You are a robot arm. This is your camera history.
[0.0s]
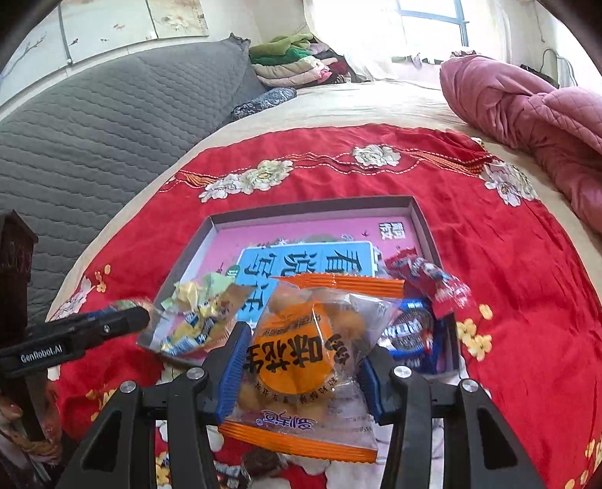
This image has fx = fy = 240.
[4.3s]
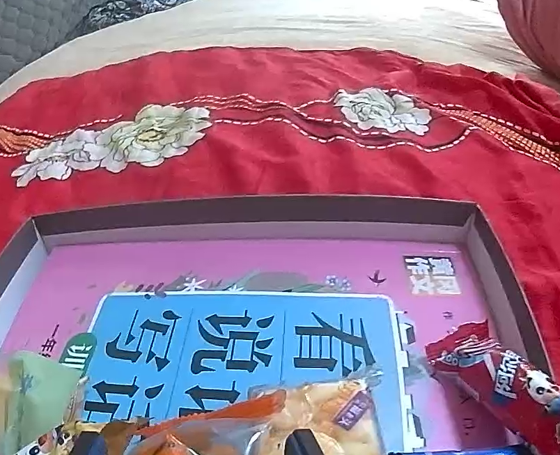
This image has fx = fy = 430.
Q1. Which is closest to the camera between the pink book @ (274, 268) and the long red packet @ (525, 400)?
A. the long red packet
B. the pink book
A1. A

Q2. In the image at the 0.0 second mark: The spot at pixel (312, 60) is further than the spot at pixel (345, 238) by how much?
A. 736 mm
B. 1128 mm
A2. B

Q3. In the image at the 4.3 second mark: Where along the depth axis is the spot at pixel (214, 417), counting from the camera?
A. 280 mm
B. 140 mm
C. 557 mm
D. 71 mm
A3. B

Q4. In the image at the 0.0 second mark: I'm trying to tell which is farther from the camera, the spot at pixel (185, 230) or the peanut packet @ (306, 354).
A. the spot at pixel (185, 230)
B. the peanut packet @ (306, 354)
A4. A

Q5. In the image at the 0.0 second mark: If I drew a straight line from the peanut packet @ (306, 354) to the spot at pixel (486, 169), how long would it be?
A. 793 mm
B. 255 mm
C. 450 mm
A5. C

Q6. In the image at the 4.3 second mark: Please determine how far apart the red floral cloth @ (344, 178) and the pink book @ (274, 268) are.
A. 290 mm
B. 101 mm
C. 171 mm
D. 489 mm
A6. B

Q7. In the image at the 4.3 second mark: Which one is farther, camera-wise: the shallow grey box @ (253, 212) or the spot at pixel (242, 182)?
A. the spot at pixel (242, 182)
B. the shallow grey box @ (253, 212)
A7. A

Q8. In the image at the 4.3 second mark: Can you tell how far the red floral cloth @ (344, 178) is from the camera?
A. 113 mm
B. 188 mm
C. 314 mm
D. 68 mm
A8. C

